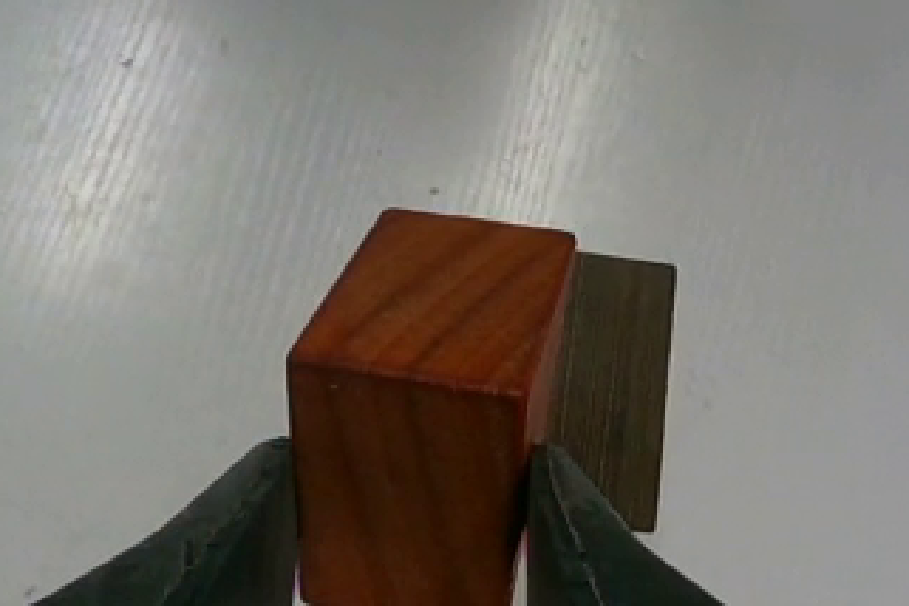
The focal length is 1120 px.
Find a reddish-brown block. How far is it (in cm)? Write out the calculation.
Pixel: (423, 361)
Opposite edges: (288, 397), (537, 438)
Apparent span = sqrt((537 - 288)^2 + (438 - 397)^2) = 252 px
Real span: about 3.1 cm
Distance = focal length * real span / apparent span = 1120 * 3.1 / 252 = 13.8 cm
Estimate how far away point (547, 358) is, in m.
0.143
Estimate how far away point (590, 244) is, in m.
0.388
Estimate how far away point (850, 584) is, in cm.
38.0
